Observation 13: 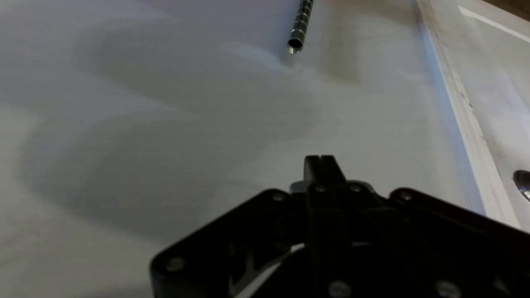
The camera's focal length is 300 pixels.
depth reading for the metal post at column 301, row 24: 45 cm
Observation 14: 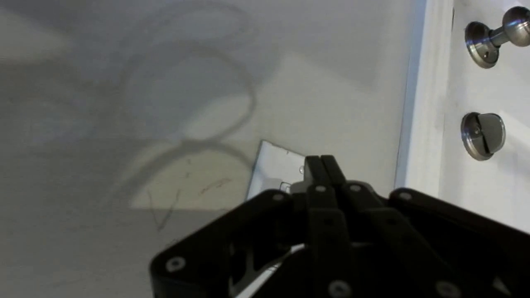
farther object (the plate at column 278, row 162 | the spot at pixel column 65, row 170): the plate at column 278, row 162
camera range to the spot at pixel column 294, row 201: 13 cm
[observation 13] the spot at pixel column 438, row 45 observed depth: 60 cm
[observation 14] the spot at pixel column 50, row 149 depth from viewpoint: 19 cm
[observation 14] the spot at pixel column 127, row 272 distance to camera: 20 cm
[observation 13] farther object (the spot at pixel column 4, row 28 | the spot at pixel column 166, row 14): the spot at pixel column 166, row 14
